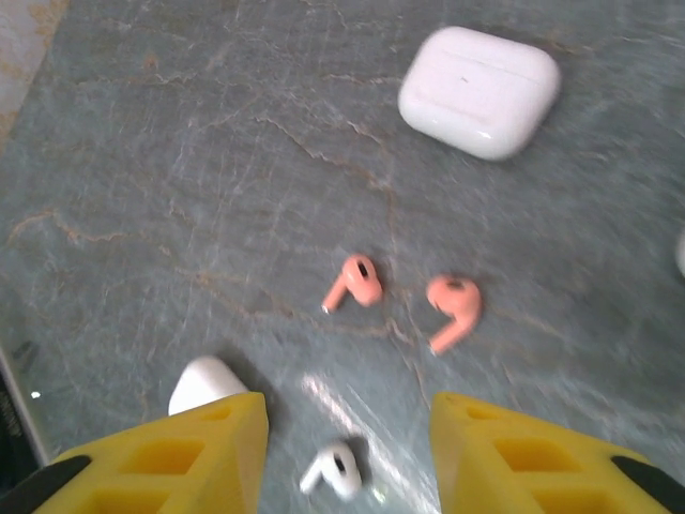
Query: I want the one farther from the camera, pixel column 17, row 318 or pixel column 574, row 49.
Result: pixel column 17, row 318
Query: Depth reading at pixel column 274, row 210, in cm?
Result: 22.9
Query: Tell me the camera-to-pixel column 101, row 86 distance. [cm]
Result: 34.3
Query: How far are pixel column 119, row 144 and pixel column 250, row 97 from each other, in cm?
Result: 13.3
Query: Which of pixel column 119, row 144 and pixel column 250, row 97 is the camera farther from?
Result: pixel column 119, row 144
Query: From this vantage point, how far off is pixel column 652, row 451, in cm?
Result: 13.5
